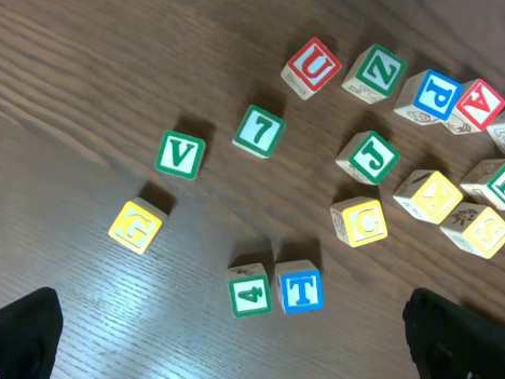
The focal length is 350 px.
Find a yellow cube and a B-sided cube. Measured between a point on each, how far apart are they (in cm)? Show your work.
Yellow cube: pixel (139, 220), depth ≈ 25.6 cm
B-sided cube: pixel (310, 69), depth ≈ 25.5 cm
Difference across the image ≈ 16.6 cm
Depth difference = 25.6 − 25.5 = 0.1 cm
Straight-line distance = √(difference across the image² + depth difference²) = √(16.6² + 0.1²) = 16.6 cm
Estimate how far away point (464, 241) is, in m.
0.272
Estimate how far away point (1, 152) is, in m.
0.280
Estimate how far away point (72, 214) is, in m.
0.285
